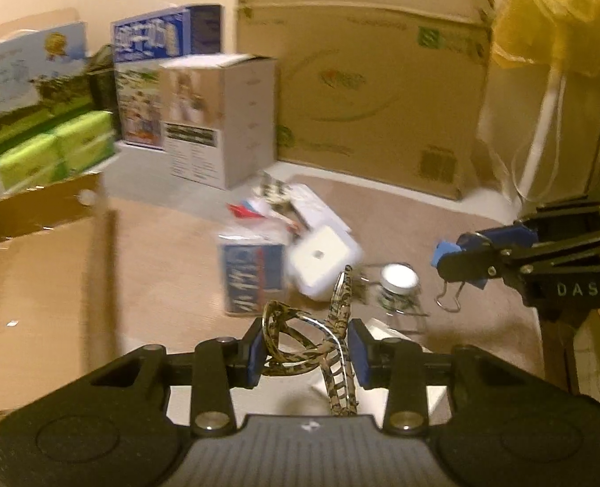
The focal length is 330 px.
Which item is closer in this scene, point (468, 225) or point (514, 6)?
point (468, 225)

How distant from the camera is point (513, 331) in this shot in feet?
0.88

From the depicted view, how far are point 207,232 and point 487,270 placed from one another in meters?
0.30

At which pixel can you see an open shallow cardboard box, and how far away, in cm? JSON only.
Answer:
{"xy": [30, 283], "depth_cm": 28.4}

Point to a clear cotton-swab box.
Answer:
[252, 275]

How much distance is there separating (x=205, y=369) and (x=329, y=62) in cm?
46.7

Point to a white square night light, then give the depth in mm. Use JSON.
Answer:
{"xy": [323, 259], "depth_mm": 292}

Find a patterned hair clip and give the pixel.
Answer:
(319, 341)

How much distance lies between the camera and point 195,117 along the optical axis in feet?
1.39

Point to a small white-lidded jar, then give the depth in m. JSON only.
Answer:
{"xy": [399, 279], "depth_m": 0.285}

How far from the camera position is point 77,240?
1.162 ft

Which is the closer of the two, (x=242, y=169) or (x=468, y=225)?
(x=468, y=225)

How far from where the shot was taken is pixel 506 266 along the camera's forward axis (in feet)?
0.50

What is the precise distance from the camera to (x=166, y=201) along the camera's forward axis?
440 millimetres

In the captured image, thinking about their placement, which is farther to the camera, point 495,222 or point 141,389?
point 495,222

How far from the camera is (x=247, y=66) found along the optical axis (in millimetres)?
405

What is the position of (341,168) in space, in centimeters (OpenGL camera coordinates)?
(6.6, 12.2, -52.4)

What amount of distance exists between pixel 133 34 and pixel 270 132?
34.3 centimetres

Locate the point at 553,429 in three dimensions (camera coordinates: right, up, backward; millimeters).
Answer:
(51, -38, -44)

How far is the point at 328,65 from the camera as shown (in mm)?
437

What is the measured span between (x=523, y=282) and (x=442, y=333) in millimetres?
152

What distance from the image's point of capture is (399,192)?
19.08 inches
